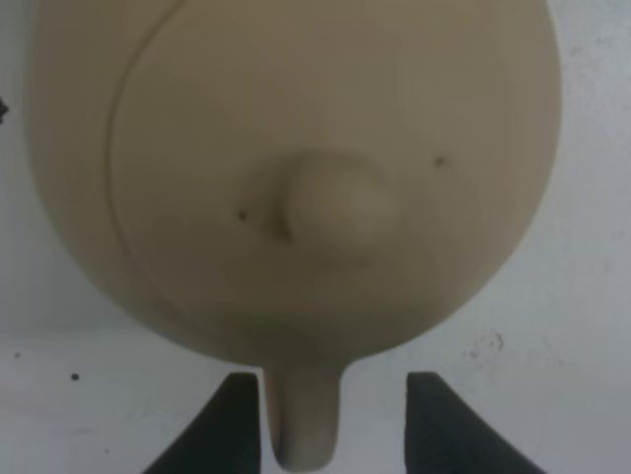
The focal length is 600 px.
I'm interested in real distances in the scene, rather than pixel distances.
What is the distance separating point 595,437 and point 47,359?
0.198m

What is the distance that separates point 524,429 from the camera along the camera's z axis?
224 millimetres

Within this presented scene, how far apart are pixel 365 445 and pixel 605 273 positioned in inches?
4.00

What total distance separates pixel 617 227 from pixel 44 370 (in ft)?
0.600

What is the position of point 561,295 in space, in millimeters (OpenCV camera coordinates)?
(80, 19, 195)

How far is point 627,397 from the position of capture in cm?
22.0

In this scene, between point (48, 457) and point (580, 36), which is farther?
point (48, 457)

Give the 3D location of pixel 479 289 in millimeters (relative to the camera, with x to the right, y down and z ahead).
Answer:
(47, 15, 171)

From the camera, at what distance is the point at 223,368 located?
195 mm

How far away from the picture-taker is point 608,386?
0.711 feet

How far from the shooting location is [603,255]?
189 mm

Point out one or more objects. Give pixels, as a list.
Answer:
- brown teapot (325,118)

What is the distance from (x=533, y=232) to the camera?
0.598ft

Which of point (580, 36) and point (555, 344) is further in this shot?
point (555, 344)

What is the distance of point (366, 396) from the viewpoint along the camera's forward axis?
20.9cm

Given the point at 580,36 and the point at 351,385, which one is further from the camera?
the point at 351,385

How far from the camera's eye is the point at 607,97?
0.533 ft

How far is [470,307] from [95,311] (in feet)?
0.386
